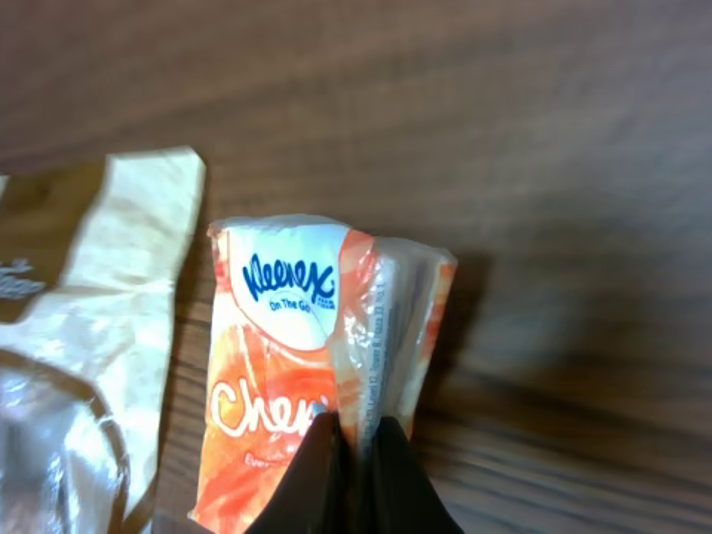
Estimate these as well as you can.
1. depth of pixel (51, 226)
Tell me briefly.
Depth: 17.5 centimeters.
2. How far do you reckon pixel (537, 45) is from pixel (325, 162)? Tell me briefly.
About 6.3 centimeters.
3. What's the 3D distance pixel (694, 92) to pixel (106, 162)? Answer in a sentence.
The distance is about 18.4 centimeters.
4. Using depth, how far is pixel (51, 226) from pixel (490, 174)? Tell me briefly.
About 15.5 centimeters apart.
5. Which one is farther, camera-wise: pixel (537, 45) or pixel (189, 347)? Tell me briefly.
Pixel (189, 347), I'd say.
